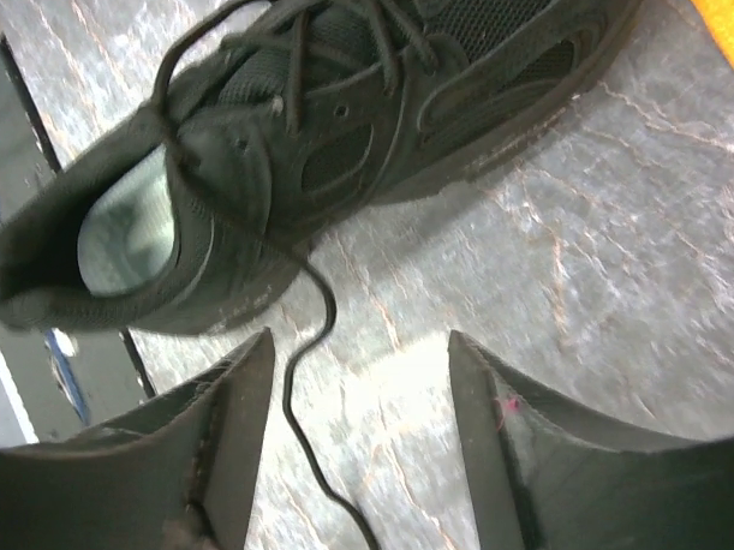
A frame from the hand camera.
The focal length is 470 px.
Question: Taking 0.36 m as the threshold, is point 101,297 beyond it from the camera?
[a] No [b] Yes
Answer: [a] No

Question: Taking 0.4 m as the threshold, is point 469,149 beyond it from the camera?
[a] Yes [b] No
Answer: [b] No

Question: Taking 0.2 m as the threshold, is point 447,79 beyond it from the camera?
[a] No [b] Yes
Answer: [a] No

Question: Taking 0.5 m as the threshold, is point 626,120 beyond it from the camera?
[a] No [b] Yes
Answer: [a] No

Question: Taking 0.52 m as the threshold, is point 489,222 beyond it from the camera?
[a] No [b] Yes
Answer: [a] No

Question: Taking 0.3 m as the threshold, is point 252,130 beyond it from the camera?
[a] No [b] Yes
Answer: [a] No

